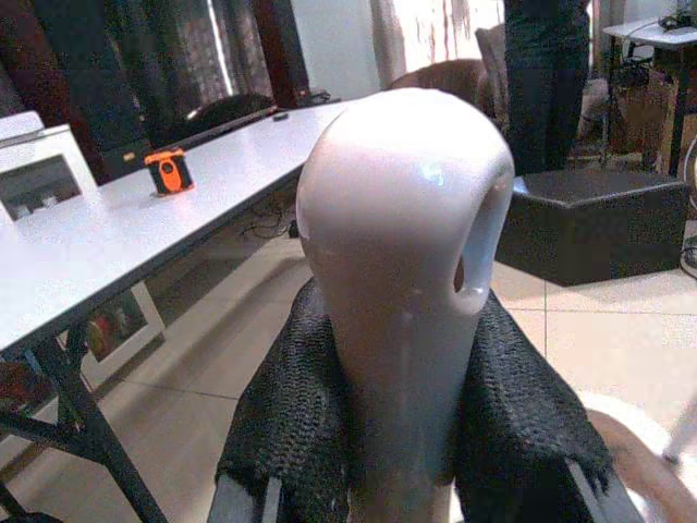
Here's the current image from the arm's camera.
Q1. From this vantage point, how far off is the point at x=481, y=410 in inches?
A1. 2.6

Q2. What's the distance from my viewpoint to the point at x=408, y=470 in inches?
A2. 2.7

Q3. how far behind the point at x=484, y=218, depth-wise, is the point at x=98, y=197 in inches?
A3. 37.5

